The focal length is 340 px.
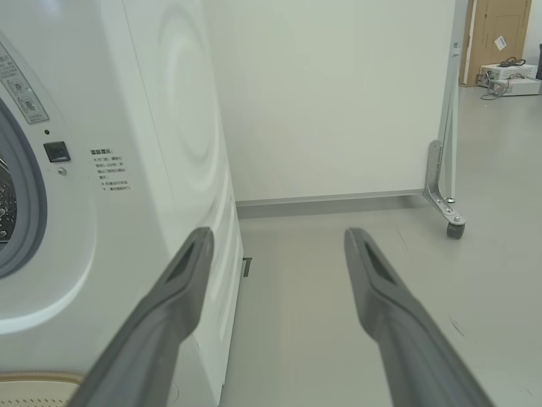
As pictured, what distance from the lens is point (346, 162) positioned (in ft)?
3.21

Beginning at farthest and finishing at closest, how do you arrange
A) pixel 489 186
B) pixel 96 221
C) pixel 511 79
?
pixel 511 79, pixel 489 186, pixel 96 221

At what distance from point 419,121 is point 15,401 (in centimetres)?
105.0

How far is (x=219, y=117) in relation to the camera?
0.72 meters

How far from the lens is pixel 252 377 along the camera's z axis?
572mm

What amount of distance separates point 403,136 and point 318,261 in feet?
1.38

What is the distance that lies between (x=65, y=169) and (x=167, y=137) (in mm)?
112

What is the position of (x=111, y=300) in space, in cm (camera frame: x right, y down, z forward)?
(-19.5, 11.7, 39.1)

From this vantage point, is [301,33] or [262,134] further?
[262,134]

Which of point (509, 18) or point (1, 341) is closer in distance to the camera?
point (1, 341)

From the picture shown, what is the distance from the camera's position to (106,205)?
340 millimetres

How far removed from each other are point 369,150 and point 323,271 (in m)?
0.37

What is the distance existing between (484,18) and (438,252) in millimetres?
3126

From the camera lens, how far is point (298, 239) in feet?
3.20

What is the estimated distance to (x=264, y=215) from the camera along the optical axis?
3.737ft

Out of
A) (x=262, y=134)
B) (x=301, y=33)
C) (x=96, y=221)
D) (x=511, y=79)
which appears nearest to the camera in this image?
(x=96, y=221)

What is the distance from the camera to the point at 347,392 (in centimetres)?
52.8

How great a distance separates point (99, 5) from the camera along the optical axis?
278 mm

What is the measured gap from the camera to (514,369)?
53.5 cm

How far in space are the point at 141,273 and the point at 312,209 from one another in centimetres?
81.7

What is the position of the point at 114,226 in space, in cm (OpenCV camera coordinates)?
(-16.7, 2.5, 35.0)

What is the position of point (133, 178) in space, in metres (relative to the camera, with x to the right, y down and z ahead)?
(-0.137, -0.024, 0.330)
